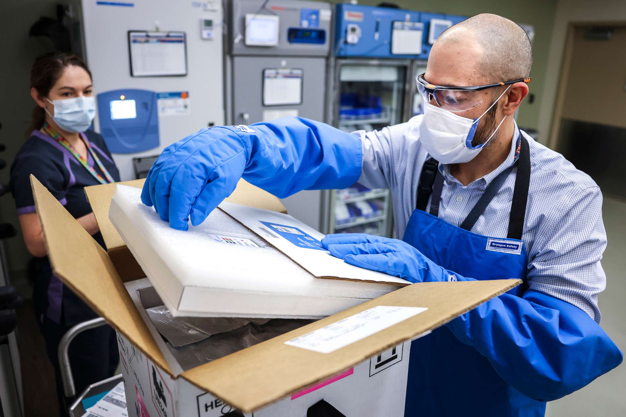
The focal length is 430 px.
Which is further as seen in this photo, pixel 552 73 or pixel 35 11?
pixel 552 73

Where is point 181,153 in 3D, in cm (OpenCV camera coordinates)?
(-26, -11, 87)

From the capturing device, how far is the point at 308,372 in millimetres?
472

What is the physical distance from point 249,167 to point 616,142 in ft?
21.3

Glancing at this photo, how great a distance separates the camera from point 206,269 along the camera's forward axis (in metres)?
0.59

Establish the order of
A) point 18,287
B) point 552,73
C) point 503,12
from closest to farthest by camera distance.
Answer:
point 18,287 → point 503,12 → point 552,73

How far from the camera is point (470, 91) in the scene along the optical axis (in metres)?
1.07

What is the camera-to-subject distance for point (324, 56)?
2.97 metres

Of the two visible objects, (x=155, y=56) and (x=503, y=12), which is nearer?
(x=155, y=56)

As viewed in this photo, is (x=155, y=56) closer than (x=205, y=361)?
No

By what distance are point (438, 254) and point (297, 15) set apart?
2140 mm

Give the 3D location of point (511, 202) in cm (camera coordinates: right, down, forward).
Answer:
(50, -1, 108)

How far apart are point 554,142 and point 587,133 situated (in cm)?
43

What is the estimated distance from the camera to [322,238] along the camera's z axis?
994mm

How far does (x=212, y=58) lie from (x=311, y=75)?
0.73 m

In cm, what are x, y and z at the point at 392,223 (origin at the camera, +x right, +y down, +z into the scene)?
(74, 14, 400)

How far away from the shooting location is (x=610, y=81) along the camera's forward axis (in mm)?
5664

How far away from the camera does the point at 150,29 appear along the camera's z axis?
2.24 metres

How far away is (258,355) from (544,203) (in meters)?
0.80

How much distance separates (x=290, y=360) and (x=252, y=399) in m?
0.09

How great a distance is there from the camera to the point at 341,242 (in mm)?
926

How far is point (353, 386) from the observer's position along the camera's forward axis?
71cm

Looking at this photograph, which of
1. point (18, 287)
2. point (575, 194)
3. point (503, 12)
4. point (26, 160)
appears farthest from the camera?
point (503, 12)
